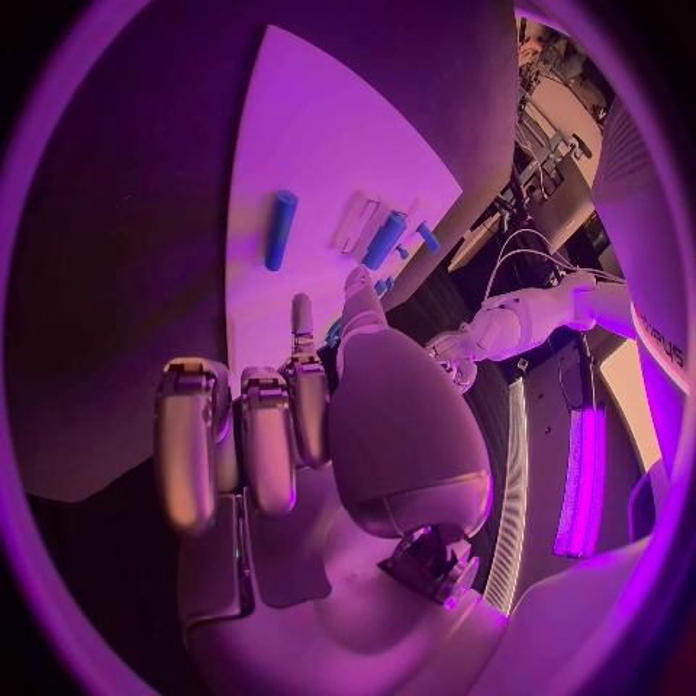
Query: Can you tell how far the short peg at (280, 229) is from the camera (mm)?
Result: 115mm
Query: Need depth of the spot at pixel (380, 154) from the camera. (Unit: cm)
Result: 13.0cm
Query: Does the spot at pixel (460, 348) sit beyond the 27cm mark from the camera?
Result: yes
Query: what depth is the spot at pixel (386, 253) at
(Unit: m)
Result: 0.208m
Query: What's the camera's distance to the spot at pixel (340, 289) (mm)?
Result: 288mm
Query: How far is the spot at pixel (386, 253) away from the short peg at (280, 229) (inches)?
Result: 5.2in
